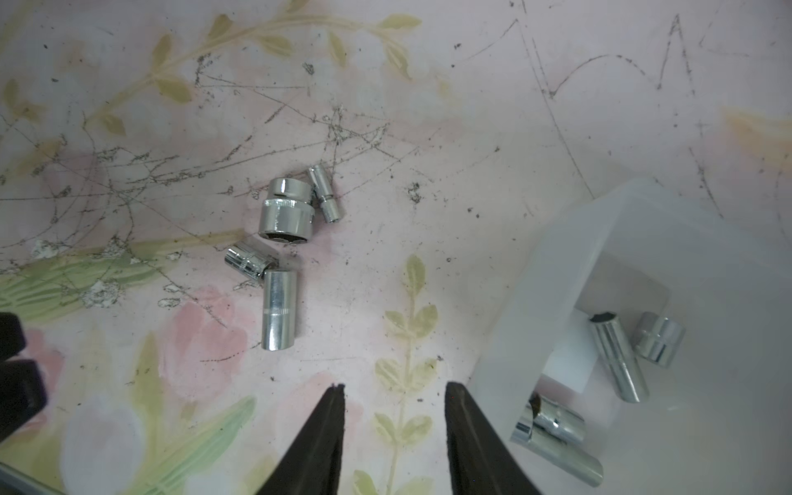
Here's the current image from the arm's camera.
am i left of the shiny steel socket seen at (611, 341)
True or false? True.
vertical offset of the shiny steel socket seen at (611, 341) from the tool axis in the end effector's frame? Down by 3.7 centimetres.
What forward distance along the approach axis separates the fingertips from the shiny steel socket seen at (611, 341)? 6.3 centimetres.
